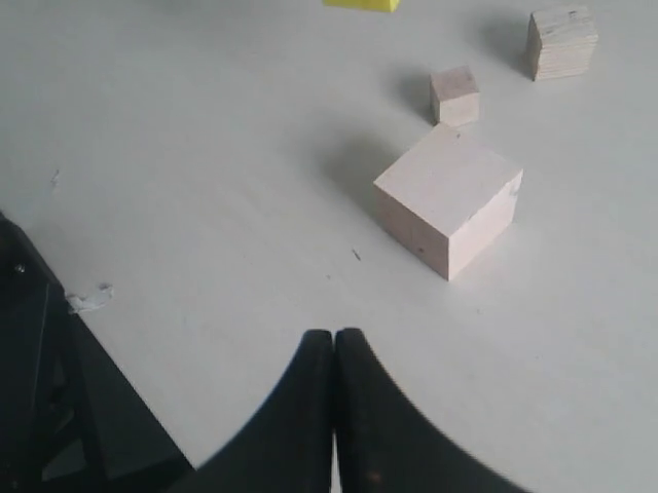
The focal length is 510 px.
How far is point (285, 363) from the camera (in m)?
0.422
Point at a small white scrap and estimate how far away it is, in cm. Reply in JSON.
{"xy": [87, 298], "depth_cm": 49.5}
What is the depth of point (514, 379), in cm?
38.0
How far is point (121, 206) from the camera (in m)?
0.547
